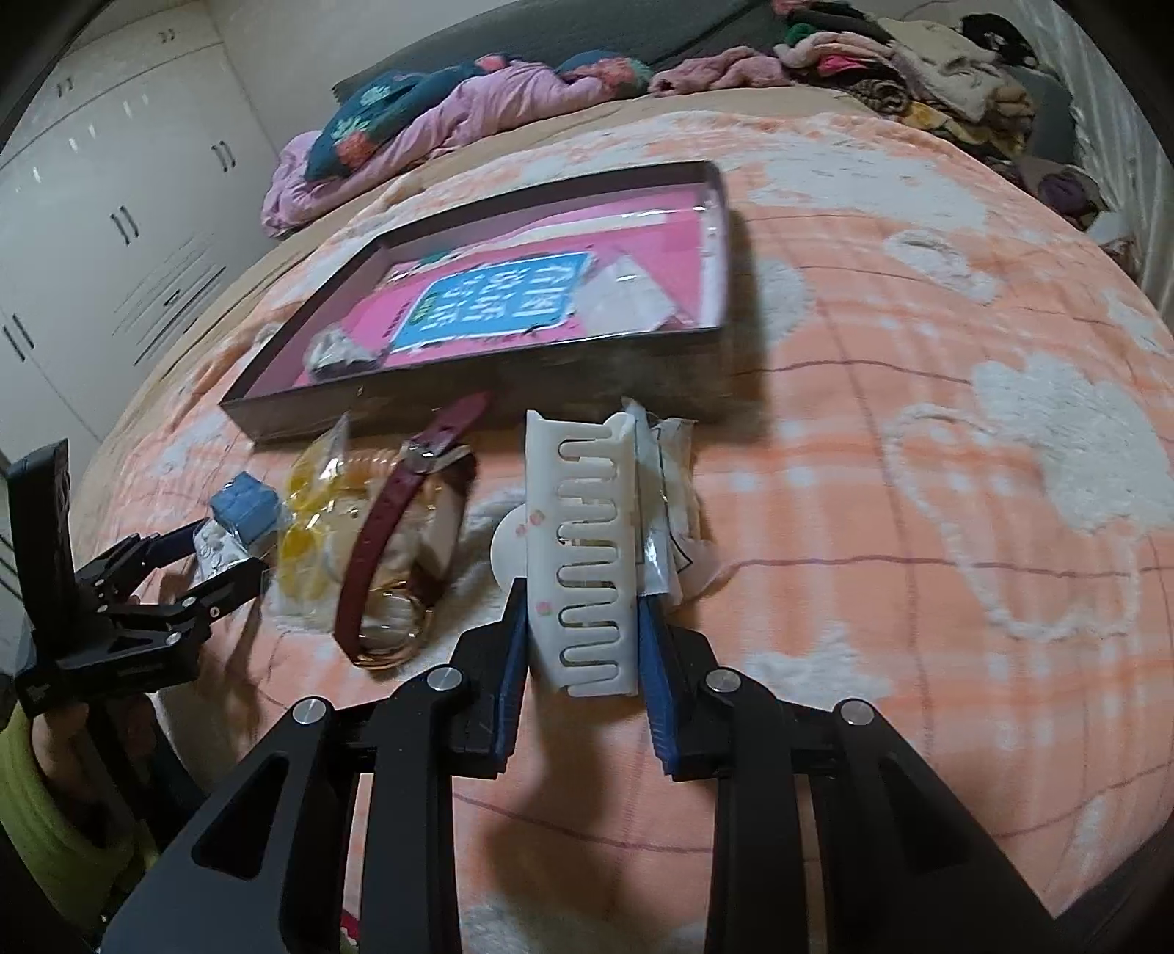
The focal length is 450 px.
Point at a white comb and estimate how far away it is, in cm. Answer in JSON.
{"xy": [580, 468], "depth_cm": 11.3}
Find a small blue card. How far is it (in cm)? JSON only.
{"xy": [515, 296], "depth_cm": 24.5}
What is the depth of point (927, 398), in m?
0.130
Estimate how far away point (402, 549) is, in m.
0.142
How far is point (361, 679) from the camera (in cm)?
13.8
